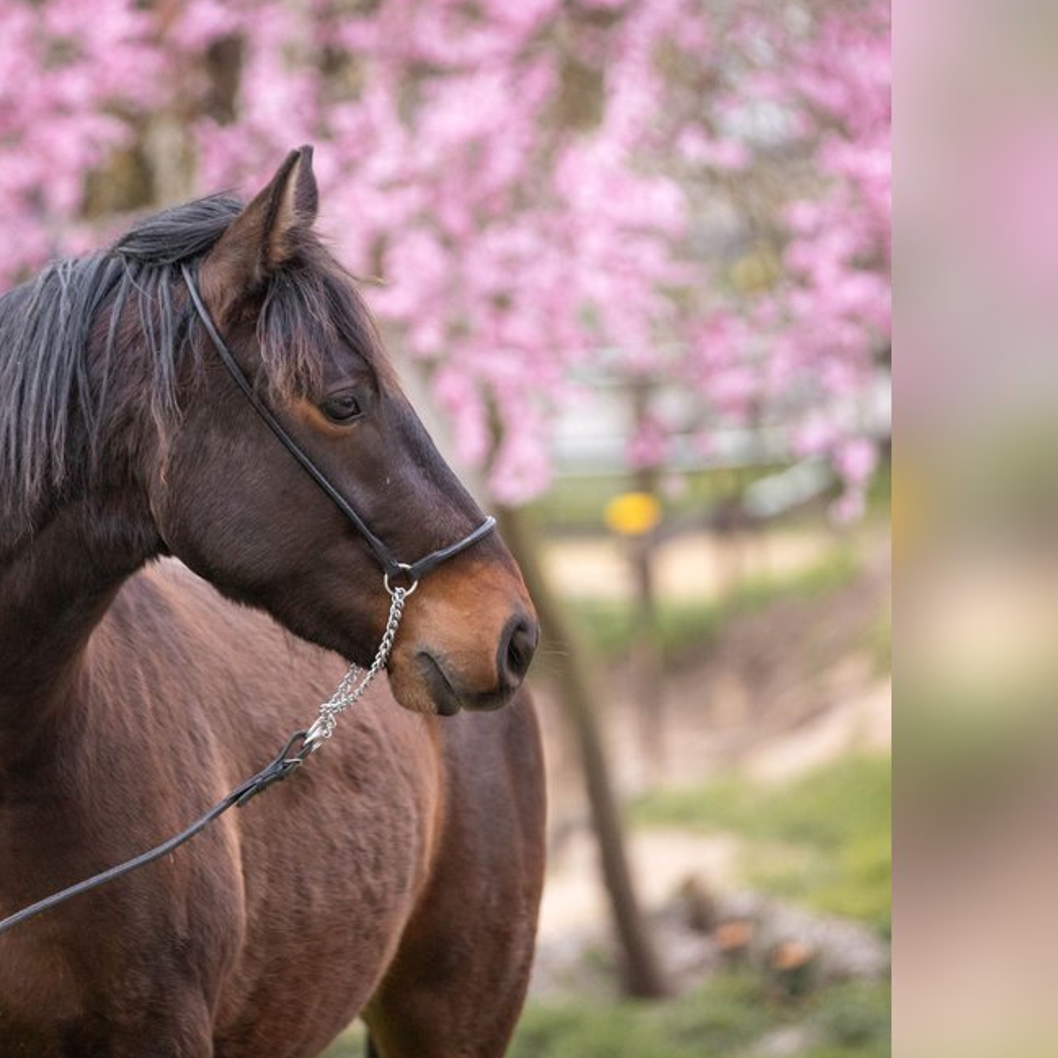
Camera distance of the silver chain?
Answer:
3.3 m, roughly.
